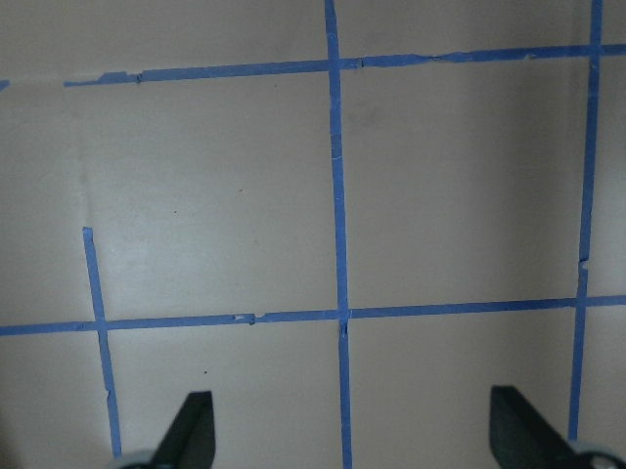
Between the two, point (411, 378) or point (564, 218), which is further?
point (411, 378)

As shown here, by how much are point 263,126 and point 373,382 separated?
0.280m

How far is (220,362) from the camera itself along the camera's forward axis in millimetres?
467

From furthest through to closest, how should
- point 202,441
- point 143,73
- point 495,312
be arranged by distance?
point 495,312, point 143,73, point 202,441

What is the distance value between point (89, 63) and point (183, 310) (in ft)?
0.814

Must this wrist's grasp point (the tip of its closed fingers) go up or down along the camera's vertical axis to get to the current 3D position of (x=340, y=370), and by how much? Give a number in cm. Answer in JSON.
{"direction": "down", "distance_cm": 8.3}

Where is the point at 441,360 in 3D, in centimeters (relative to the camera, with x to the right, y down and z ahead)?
(12.9, 12.8, 46.5)

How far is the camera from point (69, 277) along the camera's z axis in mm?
451

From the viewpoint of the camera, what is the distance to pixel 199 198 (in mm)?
436

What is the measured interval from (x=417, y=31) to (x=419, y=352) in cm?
30.8

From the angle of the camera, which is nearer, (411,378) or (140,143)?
(140,143)

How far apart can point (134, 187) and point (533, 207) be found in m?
0.382

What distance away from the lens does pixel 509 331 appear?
45.9 centimetres

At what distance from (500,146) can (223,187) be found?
264 millimetres

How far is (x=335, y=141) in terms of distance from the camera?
426mm

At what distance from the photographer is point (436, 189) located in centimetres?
43.4

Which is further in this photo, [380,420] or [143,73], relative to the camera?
[380,420]

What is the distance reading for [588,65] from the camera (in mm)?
412

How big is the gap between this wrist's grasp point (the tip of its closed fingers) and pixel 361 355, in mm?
313

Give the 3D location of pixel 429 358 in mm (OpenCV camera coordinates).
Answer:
(117, 126, 465)

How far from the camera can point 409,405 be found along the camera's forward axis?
47.4cm

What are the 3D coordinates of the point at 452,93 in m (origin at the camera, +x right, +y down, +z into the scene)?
(0.126, -0.130, 0.417)

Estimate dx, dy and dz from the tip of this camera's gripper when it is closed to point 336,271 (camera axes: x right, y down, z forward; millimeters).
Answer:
(10, -21, 289)

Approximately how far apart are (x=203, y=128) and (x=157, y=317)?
0.193 meters

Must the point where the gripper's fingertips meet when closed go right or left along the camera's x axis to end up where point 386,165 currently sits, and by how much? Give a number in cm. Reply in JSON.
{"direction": "right", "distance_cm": 5.6}

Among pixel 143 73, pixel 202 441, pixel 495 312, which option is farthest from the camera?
pixel 495 312

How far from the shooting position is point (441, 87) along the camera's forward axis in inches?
16.40
